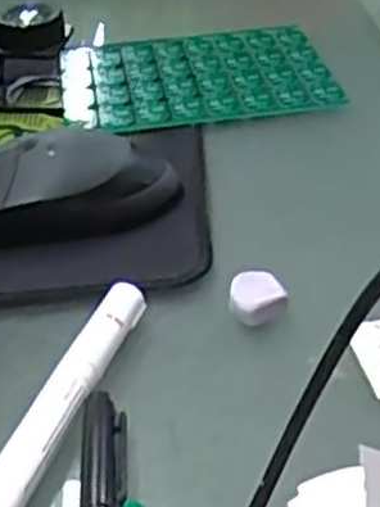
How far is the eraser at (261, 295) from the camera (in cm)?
34.0
